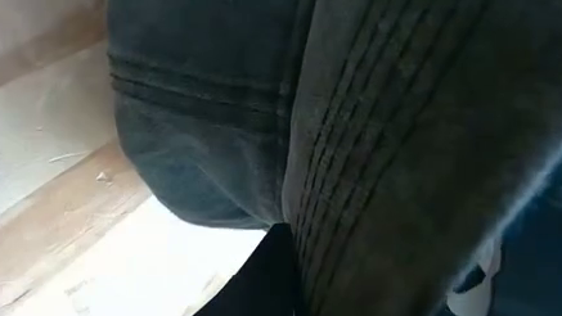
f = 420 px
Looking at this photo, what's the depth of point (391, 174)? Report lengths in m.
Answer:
0.072 m
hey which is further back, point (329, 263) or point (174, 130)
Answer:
Point (174, 130)
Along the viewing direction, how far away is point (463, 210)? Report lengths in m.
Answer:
0.062 m
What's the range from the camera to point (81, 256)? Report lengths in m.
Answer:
0.198 m
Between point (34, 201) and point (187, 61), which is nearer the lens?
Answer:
Point (187, 61)
